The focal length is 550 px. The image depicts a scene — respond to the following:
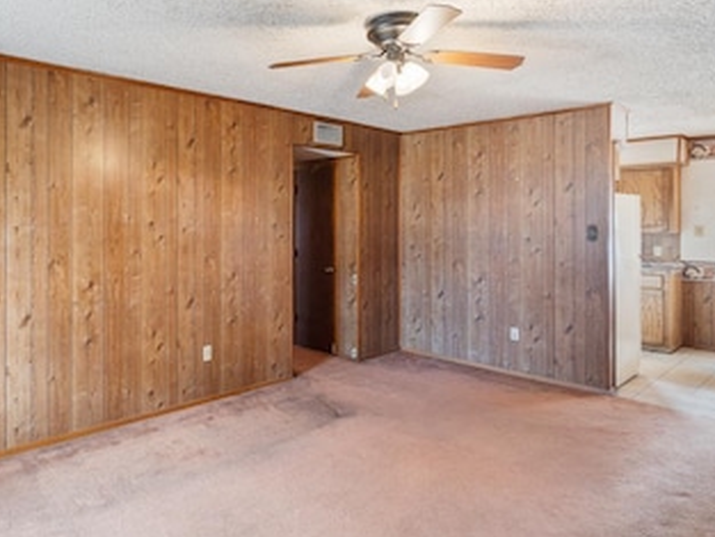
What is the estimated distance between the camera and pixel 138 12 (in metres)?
2.40

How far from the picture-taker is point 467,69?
3.71m

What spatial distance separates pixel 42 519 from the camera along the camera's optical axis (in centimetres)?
249

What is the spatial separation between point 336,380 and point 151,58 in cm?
319

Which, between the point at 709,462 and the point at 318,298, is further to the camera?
the point at 318,298

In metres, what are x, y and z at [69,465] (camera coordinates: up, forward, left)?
(-1.16, 3.05, 1.72)

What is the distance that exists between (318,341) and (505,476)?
3099 mm

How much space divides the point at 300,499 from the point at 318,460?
486 millimetres

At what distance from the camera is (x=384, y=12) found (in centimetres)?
256

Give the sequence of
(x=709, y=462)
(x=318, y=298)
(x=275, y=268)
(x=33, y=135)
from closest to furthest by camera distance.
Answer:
(x=33, y=135) < (x=709, y=462) < (x=275, y=268) < (x=318, y=298)

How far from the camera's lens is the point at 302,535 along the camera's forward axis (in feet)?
8.54

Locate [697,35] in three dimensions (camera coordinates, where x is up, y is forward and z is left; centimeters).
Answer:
(126, 323, -175)

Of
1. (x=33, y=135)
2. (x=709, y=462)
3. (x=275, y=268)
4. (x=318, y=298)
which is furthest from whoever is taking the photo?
(x=318, y=298)

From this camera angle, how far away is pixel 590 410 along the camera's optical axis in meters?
4.69

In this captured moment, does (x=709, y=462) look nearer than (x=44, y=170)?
No

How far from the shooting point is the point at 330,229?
5946mm

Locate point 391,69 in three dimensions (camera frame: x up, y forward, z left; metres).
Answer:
(0.97, 2.67, -0.14)

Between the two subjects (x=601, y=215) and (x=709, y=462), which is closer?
(x=709, y=462)

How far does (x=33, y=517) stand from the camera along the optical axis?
2501 mm

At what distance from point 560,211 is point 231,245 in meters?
2.99

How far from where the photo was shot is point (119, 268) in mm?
3615

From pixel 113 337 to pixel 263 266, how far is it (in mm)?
1493

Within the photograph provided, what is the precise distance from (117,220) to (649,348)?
20.2 feet
